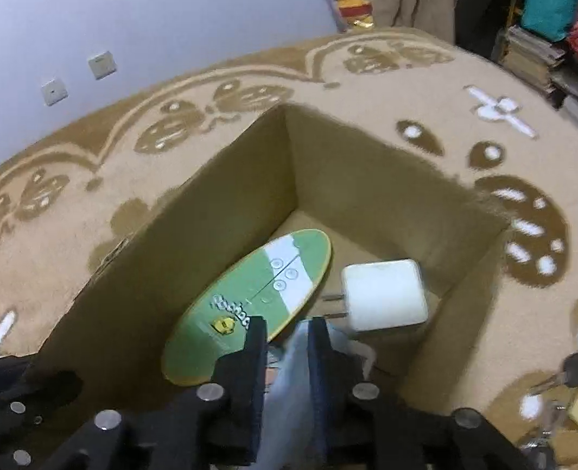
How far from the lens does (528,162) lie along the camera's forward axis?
0.933 feet

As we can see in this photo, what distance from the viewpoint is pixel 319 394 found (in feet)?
0.253

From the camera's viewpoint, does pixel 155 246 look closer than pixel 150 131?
Yes

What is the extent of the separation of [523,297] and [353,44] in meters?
0.448

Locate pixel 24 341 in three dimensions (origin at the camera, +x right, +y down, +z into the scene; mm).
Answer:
(-239, 95, 221)

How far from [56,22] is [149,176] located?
3.193ft

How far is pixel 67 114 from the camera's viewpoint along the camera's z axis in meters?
0.985

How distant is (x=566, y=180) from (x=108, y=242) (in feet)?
1.560

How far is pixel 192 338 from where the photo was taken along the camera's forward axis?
0.624 feet

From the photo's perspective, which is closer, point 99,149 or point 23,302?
point 23,302

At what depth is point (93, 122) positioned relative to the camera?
41.1 centimetres

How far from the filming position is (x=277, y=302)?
0.202m

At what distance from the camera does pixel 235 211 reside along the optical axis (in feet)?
0.651

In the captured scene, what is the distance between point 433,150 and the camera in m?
0.295

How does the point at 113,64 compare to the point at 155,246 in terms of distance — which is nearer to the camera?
the point at 155,246

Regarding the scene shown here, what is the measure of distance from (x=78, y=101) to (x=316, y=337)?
1279mm

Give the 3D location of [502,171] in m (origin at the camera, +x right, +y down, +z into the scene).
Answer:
(0.210, -0.063, 0.277)

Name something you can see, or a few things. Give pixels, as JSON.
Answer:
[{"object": "green oval board", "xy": [252, 307]}]
